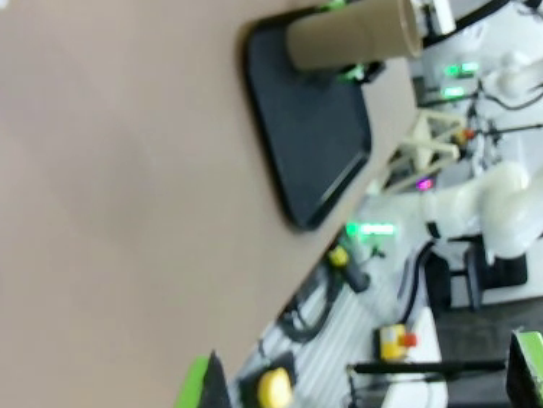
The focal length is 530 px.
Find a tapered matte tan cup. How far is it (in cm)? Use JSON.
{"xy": [373, 29], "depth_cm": 61.2}
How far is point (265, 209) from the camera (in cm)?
57.3
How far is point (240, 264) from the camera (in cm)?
51.9
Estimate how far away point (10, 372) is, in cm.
26.8
